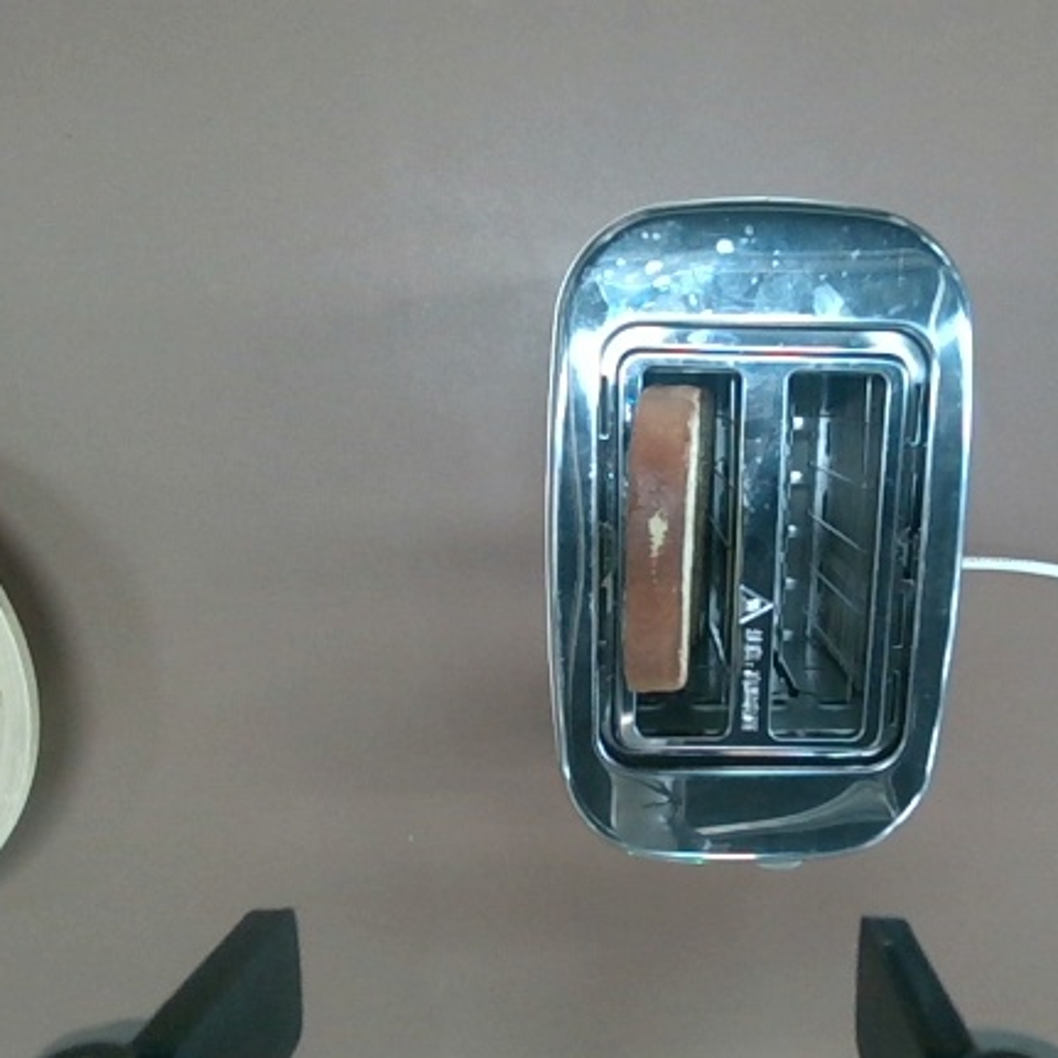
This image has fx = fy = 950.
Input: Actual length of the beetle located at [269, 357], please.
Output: I can't tell, because I don't see any beetle.
